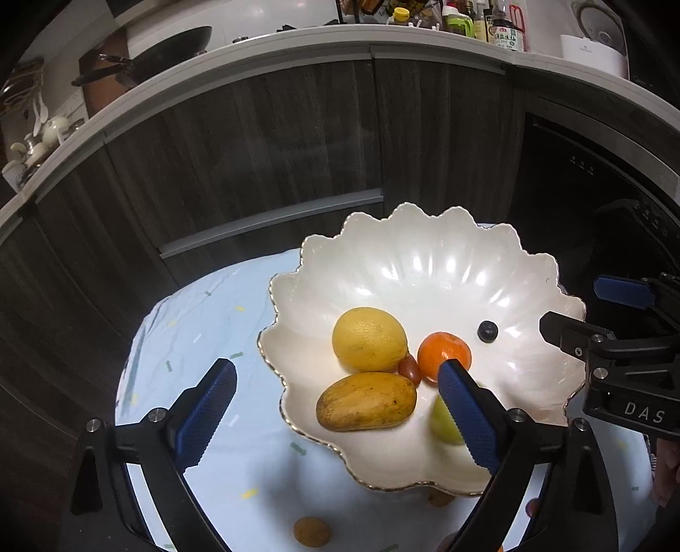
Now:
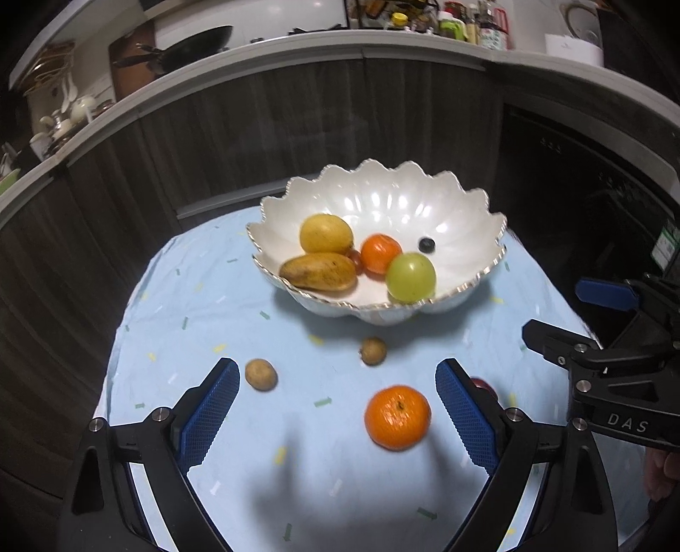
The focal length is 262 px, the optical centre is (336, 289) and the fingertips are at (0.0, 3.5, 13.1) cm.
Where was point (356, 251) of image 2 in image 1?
[411, 357]
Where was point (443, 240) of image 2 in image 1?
[504, 318]
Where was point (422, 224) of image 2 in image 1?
[475, 294]
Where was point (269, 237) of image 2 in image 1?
[288, 344]
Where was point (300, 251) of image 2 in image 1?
[336, 364]
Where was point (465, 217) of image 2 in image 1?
[529, 288]
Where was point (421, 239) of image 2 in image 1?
[482, 324]
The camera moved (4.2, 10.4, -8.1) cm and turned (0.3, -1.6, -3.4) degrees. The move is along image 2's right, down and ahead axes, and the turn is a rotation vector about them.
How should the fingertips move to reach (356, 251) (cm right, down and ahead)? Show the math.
Match in image 1: (411, 357)
Lens distortion: small
With the camera's turn undone = (411, 357) rotated by (-0.3, 1.6, 3.4) degrees = (415, 364)
Disparity in y = 364 - 251 = 113 px
Pixels from centre = 364 - 289 = 75 px
Depth = (focal length * move down - pixels from centre * move ahead) / disparity = (262 * 10.4 - 75 * (-8.1)) / 113 = (2724.8 - (-607.5)) / 113 = 3332.3 / 113 = 29.5 cm
Right of the camera = (x - centre x) * depth / focal length = (356 - 336) * 29.5 / 262 = 2.3 cm
Down from the camera = (y - centre y) * depth / focal length = (251 - 289) * 29.5 / 262 = -4.3 cm
Offset = (right, down, depth) - fingertips = (2.3, -4.3, 29.5) - (0.0, 3.5, 13.1) = (2.3, -7.8, 16.4) cm
Would closing now pinch that exact spot? no
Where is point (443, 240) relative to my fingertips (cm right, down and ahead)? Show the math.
Match in image 1: (504, 318)
Lens distortion: too large to triangulate
Depth ~ 30.9 cm
Right of the camera ~ 13.5 cm
Down from the camera ~ -6.1 cm
Offset = (right, down, depth) - fingertips = (13.5, -6.1, 30.9) - (0.0, 3.5, 13.1) = (13.5, -9.6, 17.8) cm
Would closing now pinch that exact spot? no
